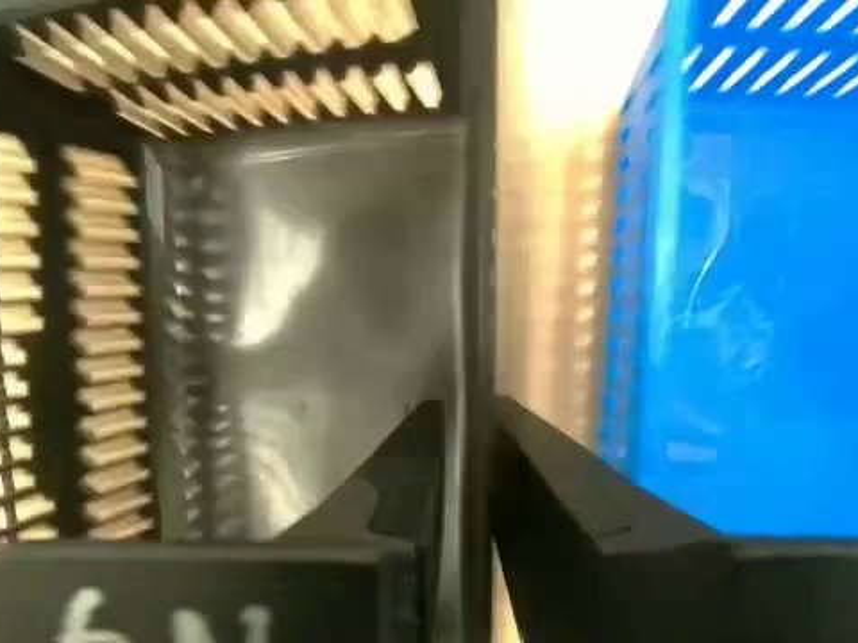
Compared with the spot now at the image centre, does the black basket located at (197, 215) slip out of the picture later or earlier when the camera turns right?
earlier
Seen through the back of a slide of this image, which side holds the blue basket located at (789, 418), left or right?
left
Should the operator aim the camera further right or left to frame the black basket located at (197, 215) in the middle?
left
Would tapping the blue basket located at (789, 418) from the right move it closer to the middle of the image?
yes
